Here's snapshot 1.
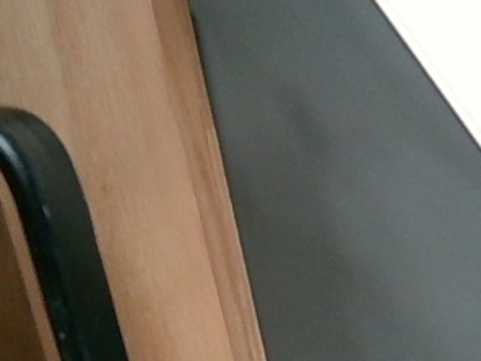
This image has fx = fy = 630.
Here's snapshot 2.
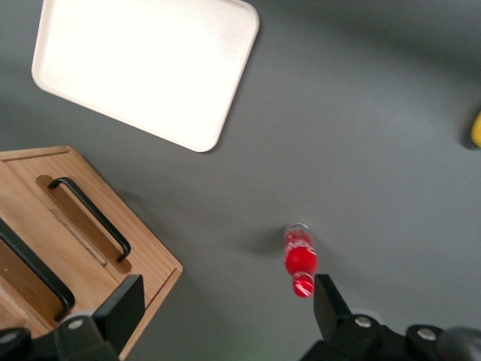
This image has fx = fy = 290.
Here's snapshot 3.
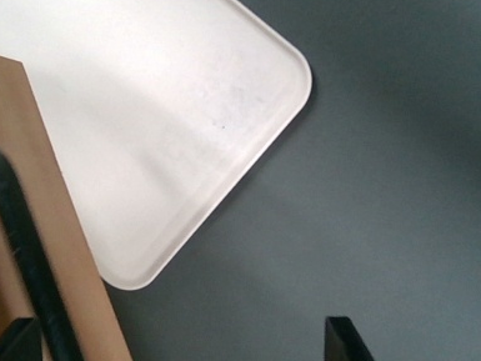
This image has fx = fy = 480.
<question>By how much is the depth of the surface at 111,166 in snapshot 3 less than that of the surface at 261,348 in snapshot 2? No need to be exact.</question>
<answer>197mm</answer>
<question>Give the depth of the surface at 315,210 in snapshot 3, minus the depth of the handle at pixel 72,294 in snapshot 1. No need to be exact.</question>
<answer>294mm</answer>
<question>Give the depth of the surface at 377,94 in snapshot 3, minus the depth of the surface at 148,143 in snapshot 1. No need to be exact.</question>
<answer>170mm</answer>
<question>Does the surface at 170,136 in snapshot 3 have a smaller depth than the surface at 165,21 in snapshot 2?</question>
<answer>yes</answer>
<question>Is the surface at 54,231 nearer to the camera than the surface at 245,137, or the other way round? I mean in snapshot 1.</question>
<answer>the surface at 54,231</answer>
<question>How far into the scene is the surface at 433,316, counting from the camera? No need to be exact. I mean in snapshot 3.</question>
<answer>around 415mm</answer>
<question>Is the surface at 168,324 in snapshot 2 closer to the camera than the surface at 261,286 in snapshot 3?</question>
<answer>no</answer>
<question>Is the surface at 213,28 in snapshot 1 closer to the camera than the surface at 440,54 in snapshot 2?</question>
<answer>yes</answer>
